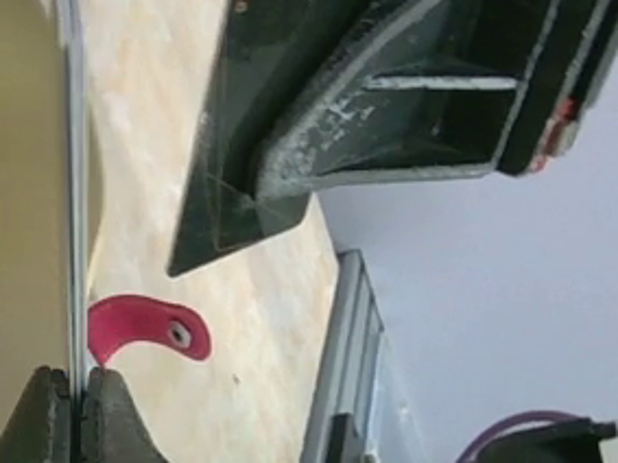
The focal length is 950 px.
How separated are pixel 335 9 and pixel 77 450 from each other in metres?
0.129

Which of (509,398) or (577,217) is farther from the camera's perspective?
(509,398)

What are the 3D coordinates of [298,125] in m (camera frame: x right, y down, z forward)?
(-0.003, -0.022, 0.200)

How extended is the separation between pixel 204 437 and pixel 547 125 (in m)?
0.212

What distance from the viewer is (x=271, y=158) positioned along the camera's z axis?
0.199 meters

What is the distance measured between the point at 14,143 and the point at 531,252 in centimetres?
61.2

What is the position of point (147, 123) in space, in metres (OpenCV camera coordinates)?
(-0.071, -0.048, 0.413)

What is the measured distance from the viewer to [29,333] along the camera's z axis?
218 millimetres

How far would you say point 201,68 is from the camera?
1.670ft

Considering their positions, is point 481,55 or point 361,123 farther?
point 481,55

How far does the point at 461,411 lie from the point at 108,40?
1.928 ft

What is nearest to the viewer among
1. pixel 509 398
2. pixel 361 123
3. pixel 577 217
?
pixel 361 123

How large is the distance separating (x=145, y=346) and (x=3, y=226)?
12.5 centimetres

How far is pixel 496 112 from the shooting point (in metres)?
0.247

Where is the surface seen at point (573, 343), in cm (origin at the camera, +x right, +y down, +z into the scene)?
(20.7, 9.3, 83.6)

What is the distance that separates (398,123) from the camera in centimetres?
23.6

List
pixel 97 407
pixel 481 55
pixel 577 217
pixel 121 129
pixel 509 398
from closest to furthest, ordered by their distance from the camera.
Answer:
1. pixel 97 407
2. pixel 481 55
3. pixel 121 129
4. pixel 577 217
5. pixel 509 398

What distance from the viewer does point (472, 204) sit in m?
0.795

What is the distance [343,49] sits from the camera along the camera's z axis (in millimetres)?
207

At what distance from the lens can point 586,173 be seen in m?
0.775

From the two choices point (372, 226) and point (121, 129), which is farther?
point (372, 226)

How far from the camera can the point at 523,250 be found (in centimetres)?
80.8

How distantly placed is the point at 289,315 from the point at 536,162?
1.078 feet
